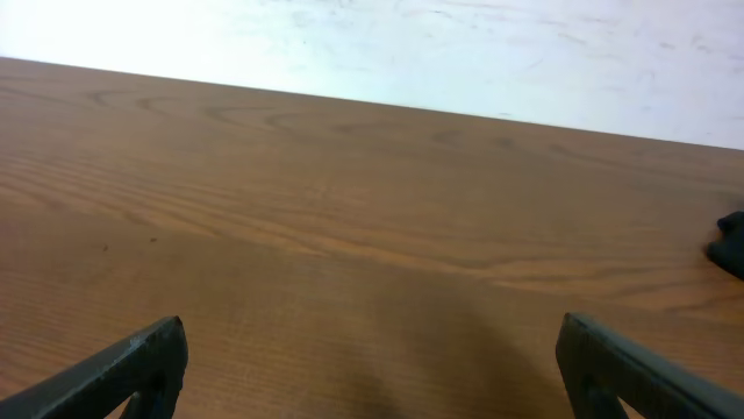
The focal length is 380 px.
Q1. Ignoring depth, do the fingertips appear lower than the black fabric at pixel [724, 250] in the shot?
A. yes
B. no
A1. A

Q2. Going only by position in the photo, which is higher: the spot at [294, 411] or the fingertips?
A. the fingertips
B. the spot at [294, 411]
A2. A

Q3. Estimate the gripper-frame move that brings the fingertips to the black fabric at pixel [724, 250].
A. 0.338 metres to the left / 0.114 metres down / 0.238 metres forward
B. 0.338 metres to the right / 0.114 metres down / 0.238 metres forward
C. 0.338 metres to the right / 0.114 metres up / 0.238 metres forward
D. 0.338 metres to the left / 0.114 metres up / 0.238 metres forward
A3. B

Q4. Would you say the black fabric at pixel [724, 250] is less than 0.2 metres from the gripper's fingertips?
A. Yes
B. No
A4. B

